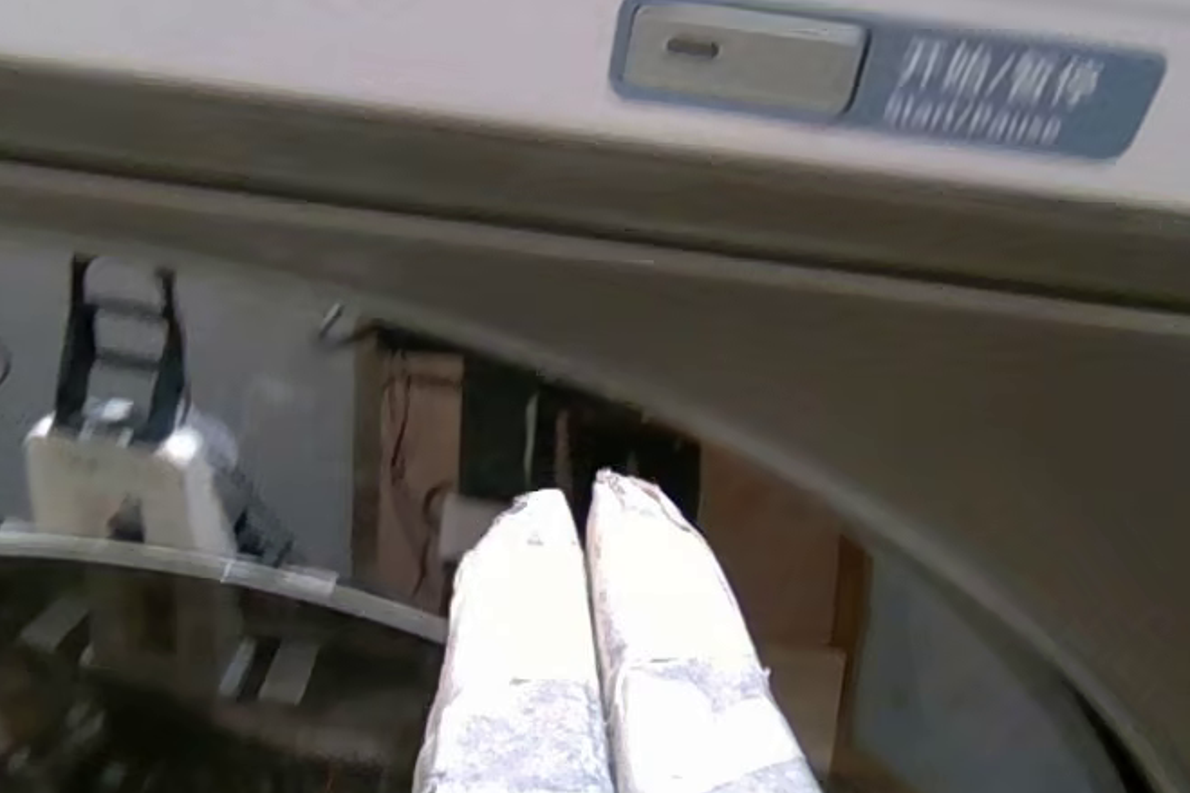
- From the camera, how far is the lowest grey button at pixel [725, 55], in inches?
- The camera is 5.9 in from the lowest grey button at pixel [725, 55].
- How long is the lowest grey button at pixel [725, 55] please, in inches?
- Maybe 1.2 in.
